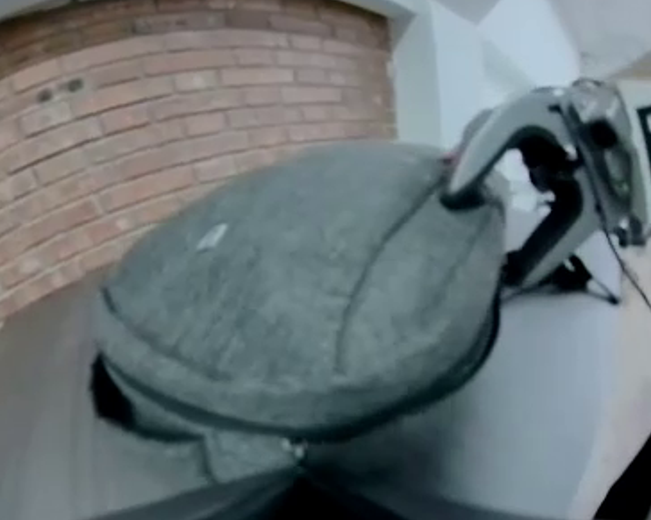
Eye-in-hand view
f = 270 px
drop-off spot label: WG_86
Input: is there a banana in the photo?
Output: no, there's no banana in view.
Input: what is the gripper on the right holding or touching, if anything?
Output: the grey and black device on the right seems to be touching or gripping the top end of the grey bag.
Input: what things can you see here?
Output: there's a grey backpack, a brick wall, a pale surface under the bag and a grey and black device with a cable.
Input: Ranking the brick wall located at x=79, y=149 and the spot at pixel x=514, y=277 by distance from the camera, which comes out farther?
Output: The brick wall located at x=79, y=149.
Input: How far away from the viewer does the spot at pixel x=498, y=483 sit in millimeters? A rough figure will do.
Output: 96 mm.
Input: how far the brick wall located at x=79, y=149 from the spot at pixel x=460, y=186
Report lengths in millimeters. A rough figure will do.
Output: 724 mm.
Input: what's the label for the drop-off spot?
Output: WG_86
